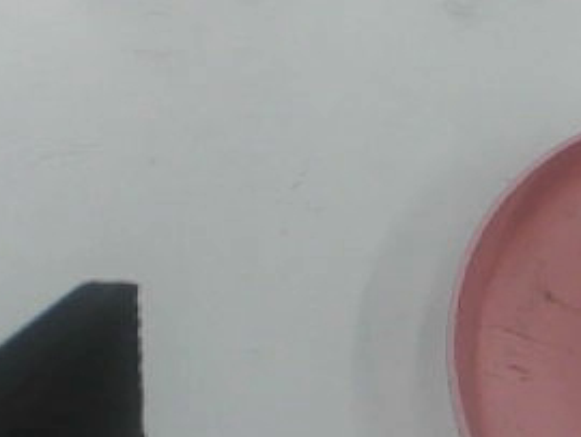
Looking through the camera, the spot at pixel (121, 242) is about 438 millimeters away.
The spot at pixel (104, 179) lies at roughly 456 millimeters from the camera.
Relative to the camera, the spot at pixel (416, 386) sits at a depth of 393 millimeters.
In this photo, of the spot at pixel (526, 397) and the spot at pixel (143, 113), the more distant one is the spot at pixel (143, 113).
